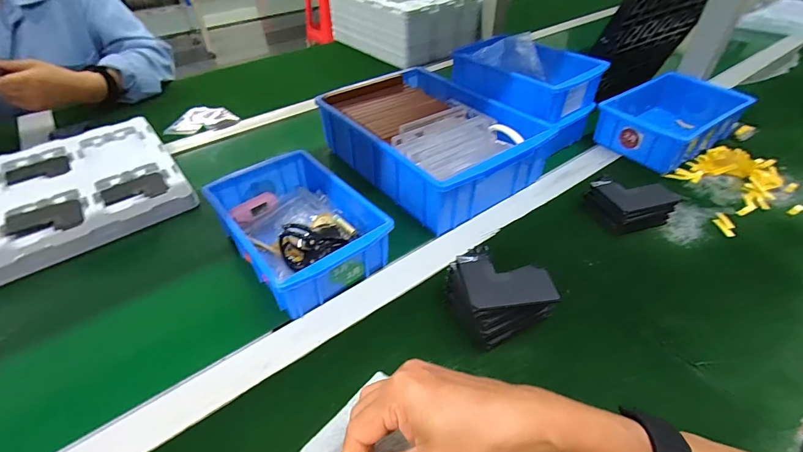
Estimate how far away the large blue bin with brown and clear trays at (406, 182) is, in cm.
56.4
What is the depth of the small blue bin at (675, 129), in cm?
63.0
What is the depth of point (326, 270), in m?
0.420
